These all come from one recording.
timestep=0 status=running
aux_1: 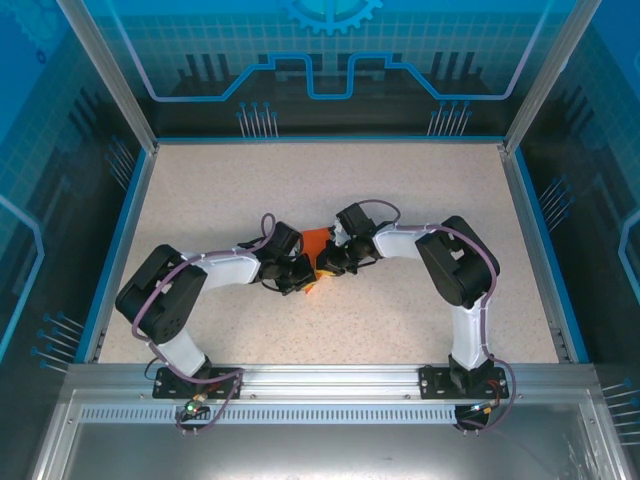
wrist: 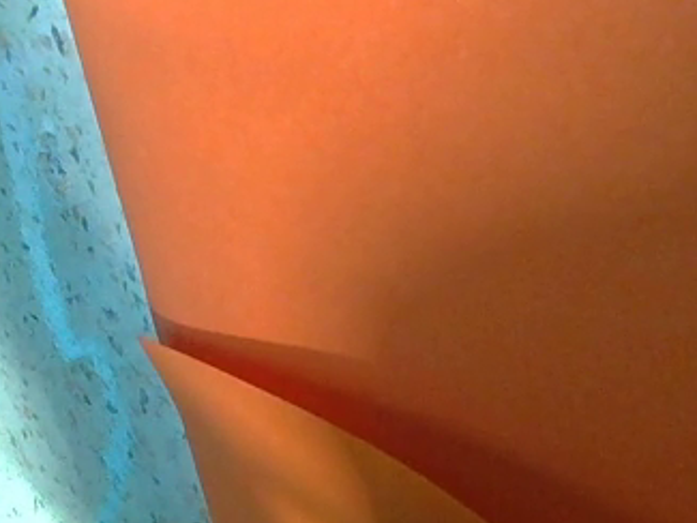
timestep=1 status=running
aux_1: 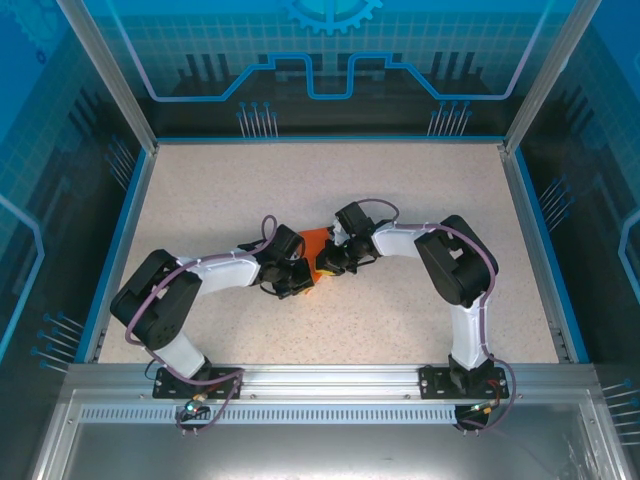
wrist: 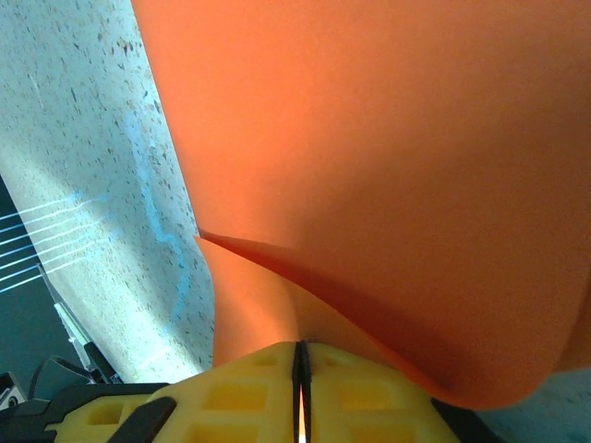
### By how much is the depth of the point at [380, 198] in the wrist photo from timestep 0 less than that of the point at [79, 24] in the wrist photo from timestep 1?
1.8 inches

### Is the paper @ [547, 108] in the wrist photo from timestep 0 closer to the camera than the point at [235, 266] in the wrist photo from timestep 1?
Yes

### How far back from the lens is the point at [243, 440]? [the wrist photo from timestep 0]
4.0 inches

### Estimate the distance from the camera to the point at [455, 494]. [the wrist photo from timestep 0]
3.0 inches

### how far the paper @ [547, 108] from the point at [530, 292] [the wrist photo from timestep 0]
0.6 inches

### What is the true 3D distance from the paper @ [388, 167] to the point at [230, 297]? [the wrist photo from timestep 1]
2.9 inches

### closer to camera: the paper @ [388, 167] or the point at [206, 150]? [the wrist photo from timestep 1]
The paper @ [388, 167]

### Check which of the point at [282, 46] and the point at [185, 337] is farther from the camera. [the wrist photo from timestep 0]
The point at [185, 337]

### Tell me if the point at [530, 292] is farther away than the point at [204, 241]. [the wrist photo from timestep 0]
No

